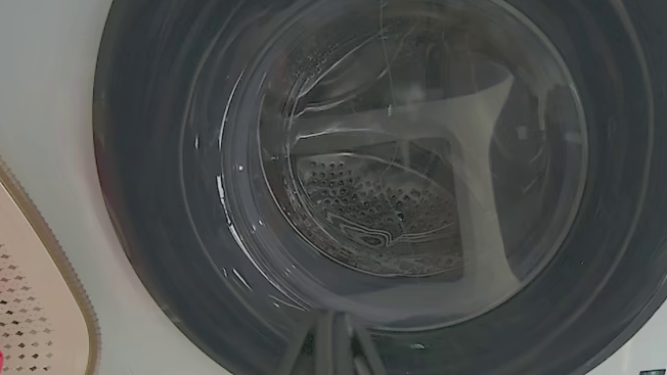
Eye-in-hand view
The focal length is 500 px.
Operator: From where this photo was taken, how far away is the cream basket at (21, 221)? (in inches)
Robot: 16.1 in
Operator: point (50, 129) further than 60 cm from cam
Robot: no
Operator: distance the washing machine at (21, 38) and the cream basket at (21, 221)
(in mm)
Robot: 141 mm
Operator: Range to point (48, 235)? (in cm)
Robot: 42.5 cm
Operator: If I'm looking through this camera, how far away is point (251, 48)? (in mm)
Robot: 390 mm
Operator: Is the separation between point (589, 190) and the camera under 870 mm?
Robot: yes
